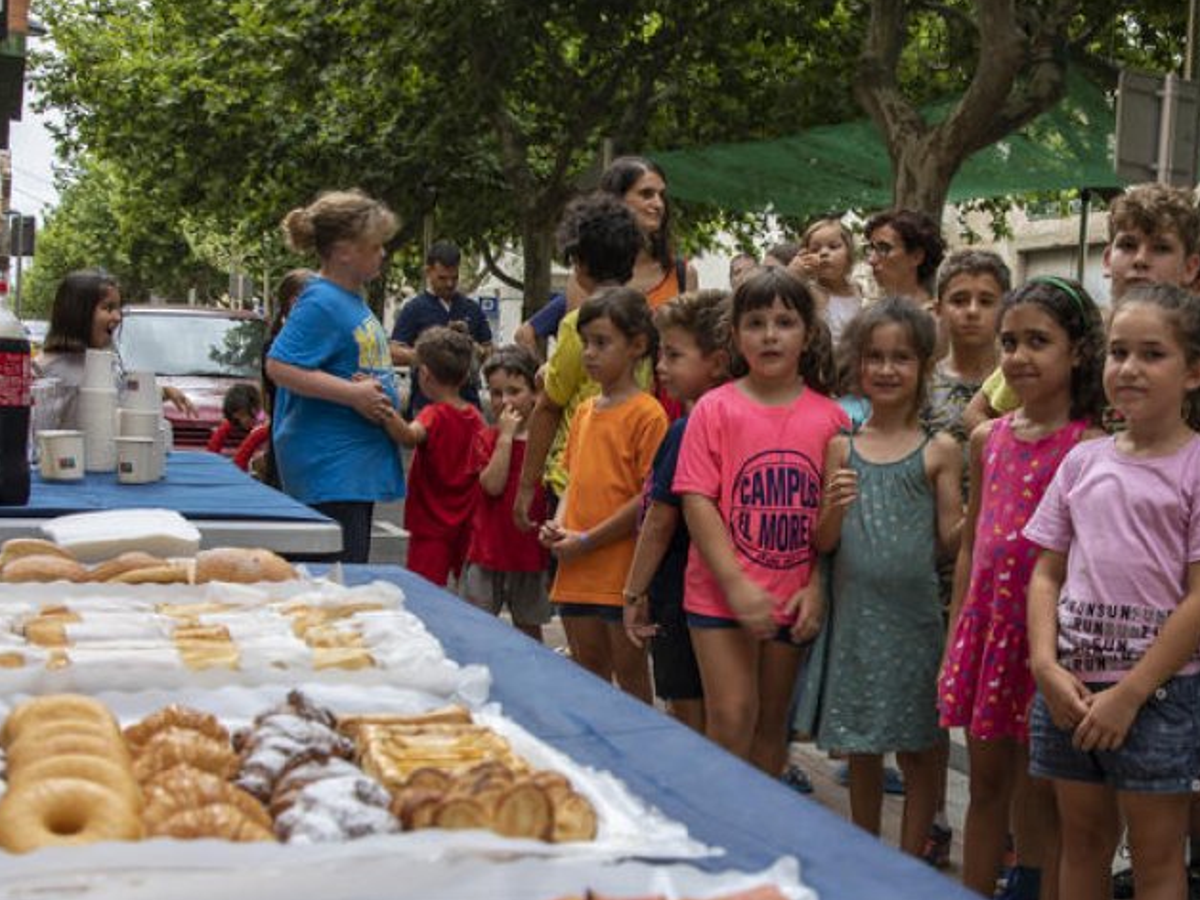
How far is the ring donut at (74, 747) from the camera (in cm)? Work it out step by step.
Opposite edges: (6, 746), (125, 747)
Real size ≈ 13.1 cm
Apparent size = √((125 - 6)² + (747 - 746)²) = 119 px
Focal length ≈ 1660 px
Depth = focal length × real size / apparent size = 1660 × 13.1 / 119 = 182.7 cm
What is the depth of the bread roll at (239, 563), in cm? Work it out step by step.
Opposite edges: (194, 567), (295, 568)
Real size ≈ 19.3 cm
Apparent size = √((295 - 194)² + (568 - 567)²) = 101 px
Depth = focal length × real size / apparent size = 1660 × 19.3 / 101 = 317.2 cm
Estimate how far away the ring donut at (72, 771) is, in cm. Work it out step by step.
Opposite edges: (6, 770), (135, 778)
Real size ≈ 13.6 cm
Apparent size = √((135 - 6)² + (778 - 770)²) = 129 px
Depth = focal length × real size / apparent size = 1660 × 13.6 / 129 = 175.0 cm
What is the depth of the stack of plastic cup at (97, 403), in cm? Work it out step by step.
Opposite edges: (99, 349), (95, 473)
Real size ≈ 36.1 cm
Apparent size = √((99 - 95)² + (473 - 349)²) = 124 px
Depth = focal length × real size / apparent size = 1660 × 36.1 / 124 = 483.3 cm
